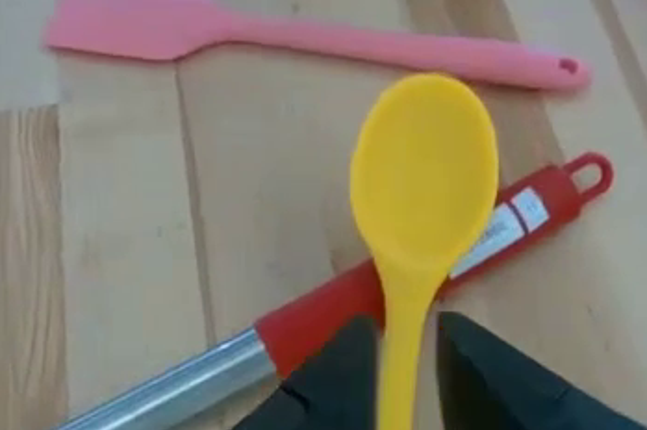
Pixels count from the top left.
<question>Distance the end effector must still advance to draw even with the yellow spoon @ (418, 193)? Tell me briefly.</question>
<answer>I'd say 0.065 m.</answer>
<question>Where does the yellow spoon @ (418, 193) sit laterally compared with the fingertips? Tell me briefly.</question>
<answer>It comes to 0.007 m right.</answer>
